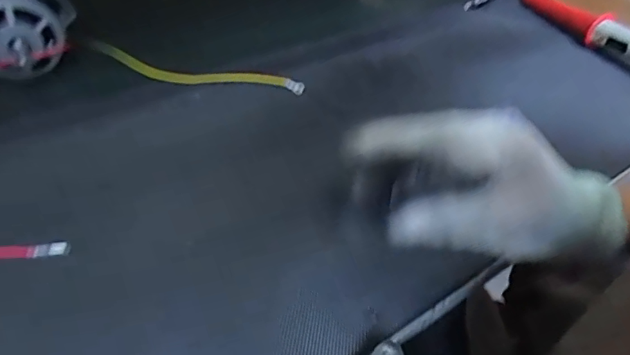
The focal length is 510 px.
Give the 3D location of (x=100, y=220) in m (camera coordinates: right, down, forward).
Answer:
(-0.159, 0.031, 0.374)

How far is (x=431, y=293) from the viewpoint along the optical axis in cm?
33.0

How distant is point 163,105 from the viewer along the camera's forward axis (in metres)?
0.481

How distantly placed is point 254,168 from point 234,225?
0.076 meters

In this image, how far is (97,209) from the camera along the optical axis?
38.2cm

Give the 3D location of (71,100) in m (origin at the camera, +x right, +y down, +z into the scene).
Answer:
(-0.232, -0.073, 0.483)

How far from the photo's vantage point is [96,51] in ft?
1.823

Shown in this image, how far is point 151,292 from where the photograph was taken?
0.326 meters

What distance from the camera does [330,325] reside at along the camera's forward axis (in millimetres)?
309

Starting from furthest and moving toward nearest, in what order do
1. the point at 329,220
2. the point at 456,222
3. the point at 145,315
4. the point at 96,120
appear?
the point at 96,120
the point at 329,220
the point at 145,315
the point at 456,222

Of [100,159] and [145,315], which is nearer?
[145,315]

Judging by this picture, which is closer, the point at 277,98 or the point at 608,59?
the point at 277,98

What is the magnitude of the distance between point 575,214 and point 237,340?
20.2 cm

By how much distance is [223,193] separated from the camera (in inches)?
16.07

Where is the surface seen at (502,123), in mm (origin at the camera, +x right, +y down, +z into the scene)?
(101, -29, 273)

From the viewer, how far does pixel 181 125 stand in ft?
1.509

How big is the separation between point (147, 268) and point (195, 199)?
0.076 m

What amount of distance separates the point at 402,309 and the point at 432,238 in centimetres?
6.7

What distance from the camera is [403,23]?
674mm

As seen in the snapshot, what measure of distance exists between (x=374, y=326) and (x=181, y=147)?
9.10 inches

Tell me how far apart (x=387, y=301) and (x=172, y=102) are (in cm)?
29.1

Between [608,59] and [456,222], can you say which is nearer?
[456,222]

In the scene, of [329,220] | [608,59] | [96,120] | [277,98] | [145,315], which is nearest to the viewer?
[145,315]
